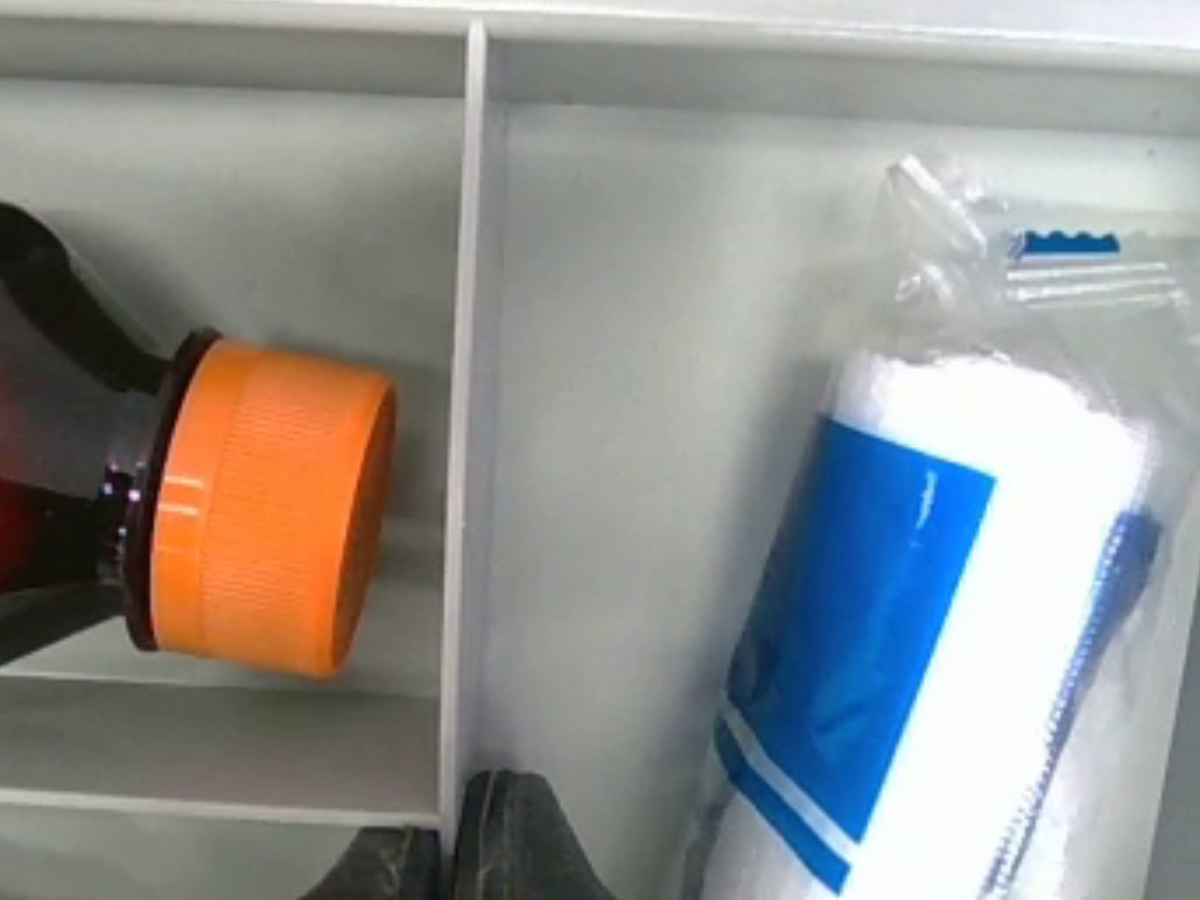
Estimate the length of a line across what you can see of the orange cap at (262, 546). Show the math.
Actual size ≈ 2.8 cm
Edge pixels: (242, 659), (298, 356)
Size in the image = sqrt((298 - 242)^2 + (659 - 356)^2) = 308 px
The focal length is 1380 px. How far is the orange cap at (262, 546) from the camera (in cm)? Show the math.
Depth = focal length * actual size / size in the image = 1380 * 2.8 / 308 = 12.5 cm
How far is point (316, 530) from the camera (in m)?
0.121
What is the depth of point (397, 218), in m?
0.143
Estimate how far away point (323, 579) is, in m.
0.122
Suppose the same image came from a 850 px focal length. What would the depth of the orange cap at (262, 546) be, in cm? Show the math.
Depth = focal length * actual size / size in the image = 850 * 2.8 / 308 = 7.7 cm
